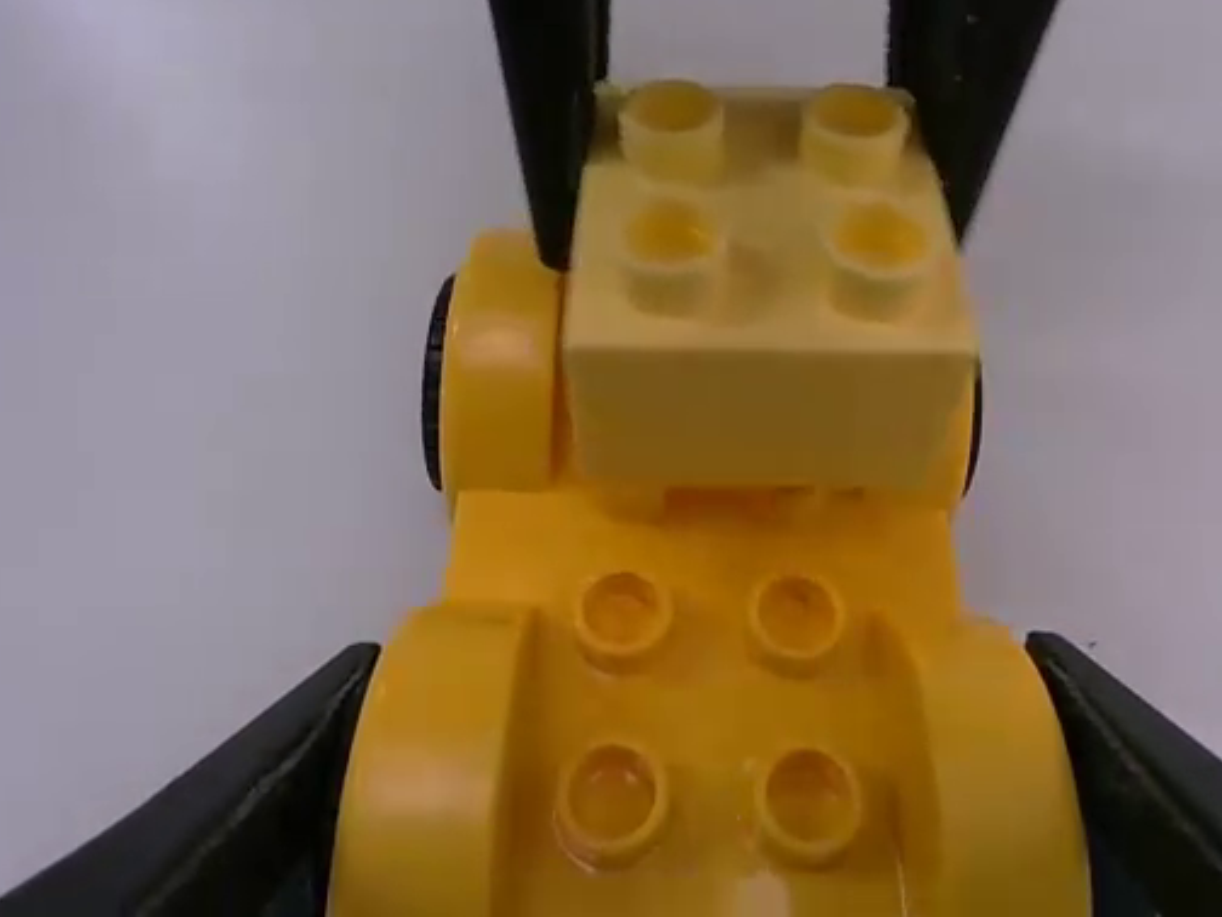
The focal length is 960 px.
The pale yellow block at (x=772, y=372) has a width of 33 millimeters.
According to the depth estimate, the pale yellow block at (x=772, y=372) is 76 millimeters from the camera.
